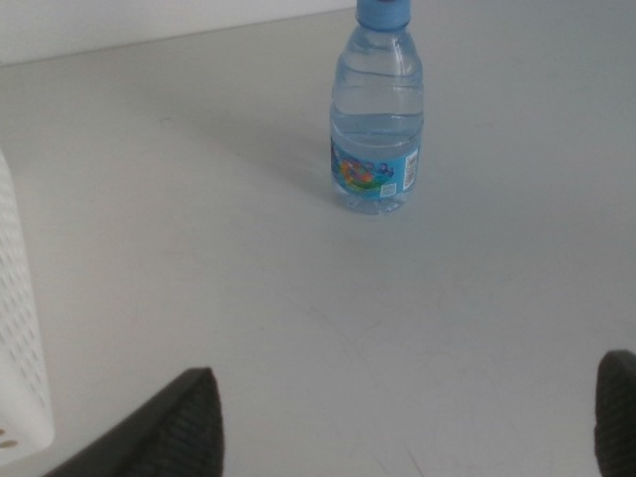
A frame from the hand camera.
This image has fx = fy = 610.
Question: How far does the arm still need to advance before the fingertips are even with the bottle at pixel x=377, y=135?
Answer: about 311 millimeters

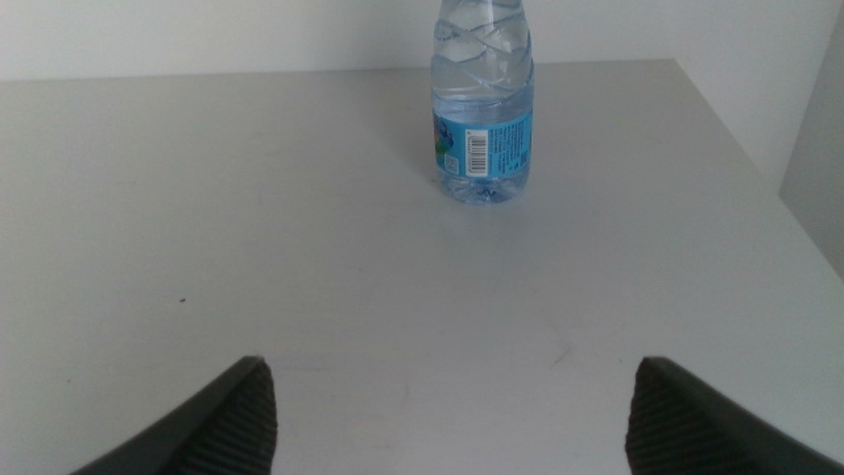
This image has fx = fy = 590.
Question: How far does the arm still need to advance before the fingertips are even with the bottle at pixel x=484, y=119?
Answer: about 275 millimeters

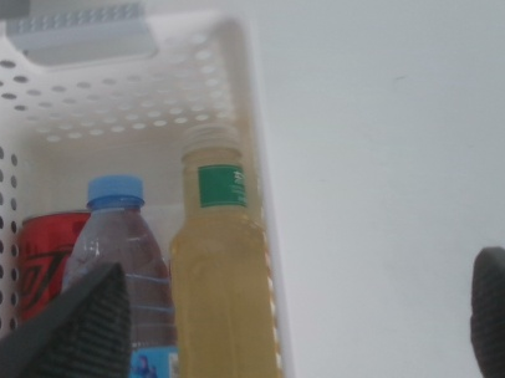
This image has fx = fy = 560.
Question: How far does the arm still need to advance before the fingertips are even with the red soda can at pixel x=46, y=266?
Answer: about 192 millimeters

